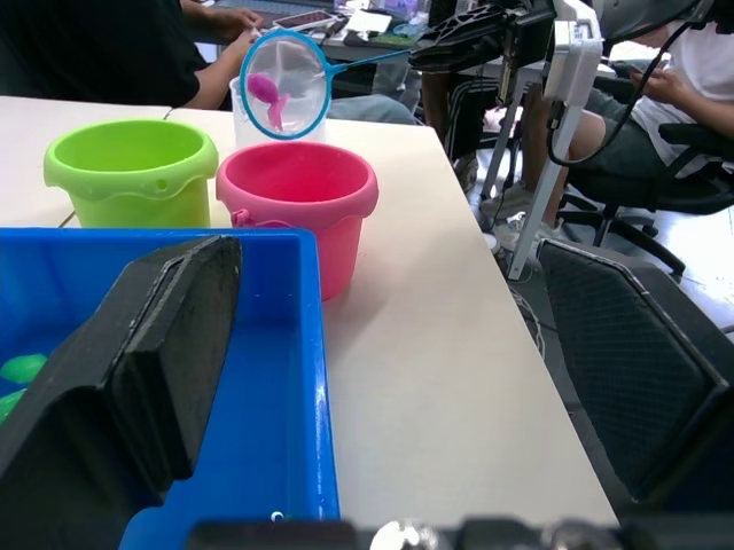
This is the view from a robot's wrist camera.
Estimate depth: the point at (x=153, y=131).
About 34.0 centimeters

Estimate depth: the point at (x=346, y=182).
About 33.2 centimeters

Estimate depth: the point at (x=491, y=287).
About 35.7 centimeters

Estimate depth: the point at (x=602, y=508).
About 21.0 centimeters

